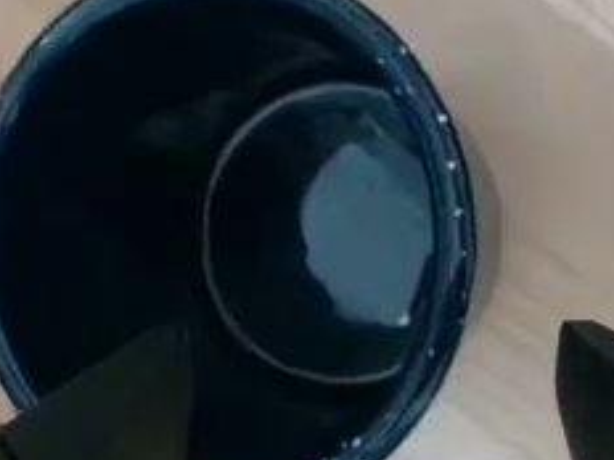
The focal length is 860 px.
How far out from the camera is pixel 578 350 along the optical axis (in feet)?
0.330

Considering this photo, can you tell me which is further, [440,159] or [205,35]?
[205,35]

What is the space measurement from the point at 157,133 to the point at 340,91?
5.1 centimetres

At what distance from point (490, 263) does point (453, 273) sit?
0.088 meters

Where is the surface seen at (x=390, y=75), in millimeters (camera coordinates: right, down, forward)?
(13, -25, 139)

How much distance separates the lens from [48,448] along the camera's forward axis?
7.1 cm

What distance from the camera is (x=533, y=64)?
0.710 ft

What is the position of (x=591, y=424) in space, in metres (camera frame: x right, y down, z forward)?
(0.032, 0.022, 0.097)

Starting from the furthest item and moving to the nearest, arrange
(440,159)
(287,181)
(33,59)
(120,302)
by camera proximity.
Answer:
(287,181) > (120,302) > (33,59) > (440,159)

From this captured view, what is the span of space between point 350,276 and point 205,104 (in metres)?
0.059

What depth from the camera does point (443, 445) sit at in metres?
0.225

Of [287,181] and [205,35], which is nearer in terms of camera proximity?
[205,35]

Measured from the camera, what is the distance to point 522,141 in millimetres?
217

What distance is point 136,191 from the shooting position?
21.2 cm

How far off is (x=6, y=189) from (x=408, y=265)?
0.103 meters

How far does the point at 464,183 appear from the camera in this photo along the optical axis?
137mm

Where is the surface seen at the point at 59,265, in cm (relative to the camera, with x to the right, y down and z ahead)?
(-5.4, 0.8, 18.7)

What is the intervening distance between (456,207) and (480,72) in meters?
0.095

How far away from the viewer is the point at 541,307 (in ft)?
0.709

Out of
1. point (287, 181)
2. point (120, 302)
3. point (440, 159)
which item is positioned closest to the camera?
point (440, 159)

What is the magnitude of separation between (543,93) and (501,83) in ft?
0.036

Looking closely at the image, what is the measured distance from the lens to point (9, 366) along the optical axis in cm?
16.7
